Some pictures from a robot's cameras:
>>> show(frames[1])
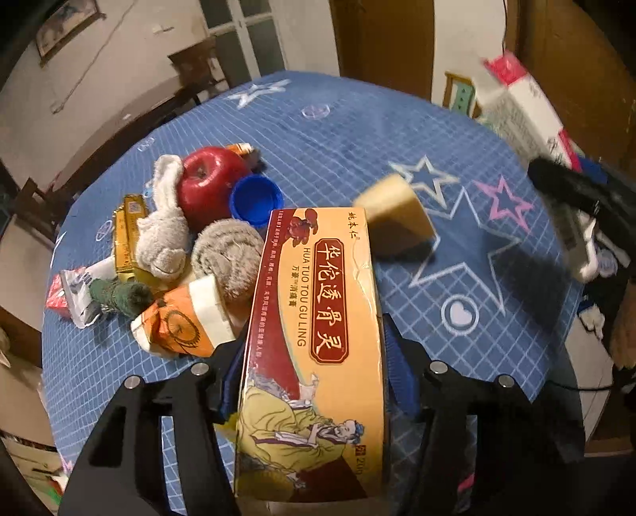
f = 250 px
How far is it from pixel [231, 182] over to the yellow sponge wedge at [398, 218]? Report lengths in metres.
approx. 0.136 meters

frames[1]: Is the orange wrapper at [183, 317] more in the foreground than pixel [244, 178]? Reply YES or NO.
YES

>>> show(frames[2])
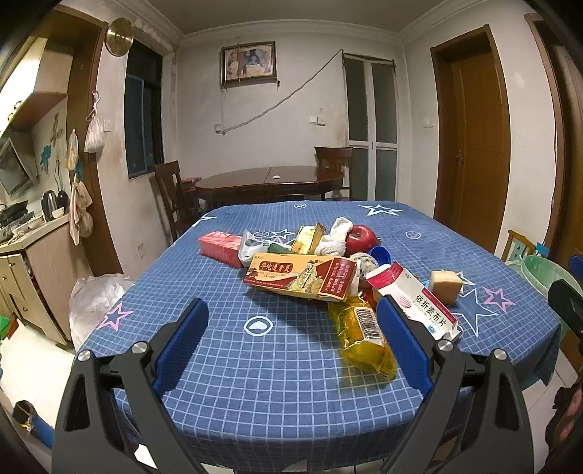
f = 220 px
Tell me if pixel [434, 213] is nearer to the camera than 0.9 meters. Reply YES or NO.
NO

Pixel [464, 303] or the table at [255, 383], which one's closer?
the table at [255, 383]

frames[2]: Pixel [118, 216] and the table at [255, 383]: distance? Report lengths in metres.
approx. 1.688 meters

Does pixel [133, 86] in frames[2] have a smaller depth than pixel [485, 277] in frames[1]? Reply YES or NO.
NO

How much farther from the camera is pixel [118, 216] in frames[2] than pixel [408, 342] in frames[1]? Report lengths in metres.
1.194 meters

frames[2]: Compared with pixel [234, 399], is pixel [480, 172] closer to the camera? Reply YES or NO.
NO

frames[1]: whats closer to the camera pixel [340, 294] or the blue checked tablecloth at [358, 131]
pixel [340, 294]

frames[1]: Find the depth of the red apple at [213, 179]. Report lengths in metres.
approx. 0.181 meters

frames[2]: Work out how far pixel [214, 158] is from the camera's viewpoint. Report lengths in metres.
approx. 2.331 meters

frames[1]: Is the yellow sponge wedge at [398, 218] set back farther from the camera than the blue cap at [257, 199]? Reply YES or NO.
NO

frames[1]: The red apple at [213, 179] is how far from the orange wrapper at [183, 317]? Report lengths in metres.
approx. 0.114 meters

